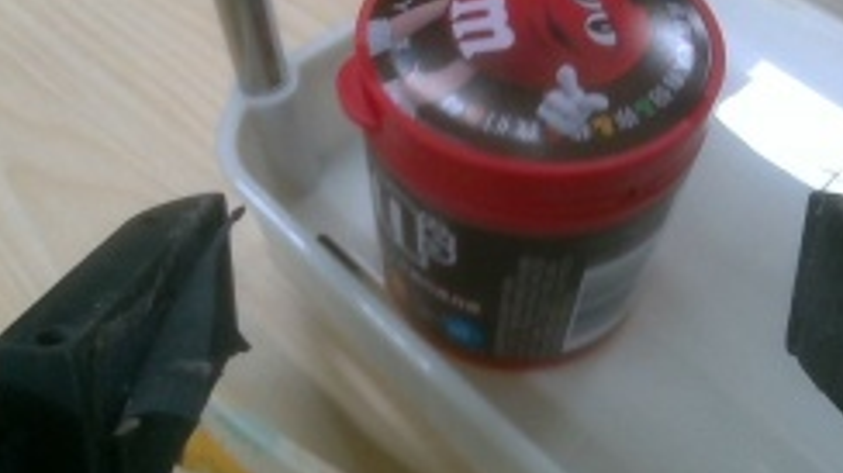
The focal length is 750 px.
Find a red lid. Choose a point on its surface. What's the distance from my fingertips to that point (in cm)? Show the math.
Where the fingertips would meet: at (503, 226), depth ≈ 11.2 cm
Red lid: at (533, 70), depth ≈ 12.6 cm
Ahead = object depth − fingertip depth = 12.6 − 11.2 = 1.4 cm
Right of the fingertips ≈ 0.6 cm
Down from the fingertips ≈ -2.5 cm
Distance = √(ahead² + right² + down²) = √(1.4² + 0.6² + (-2.5)²) = 2.9 cm
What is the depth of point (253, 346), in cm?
21.8
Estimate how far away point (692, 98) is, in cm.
12.6
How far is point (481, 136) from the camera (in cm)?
11.9
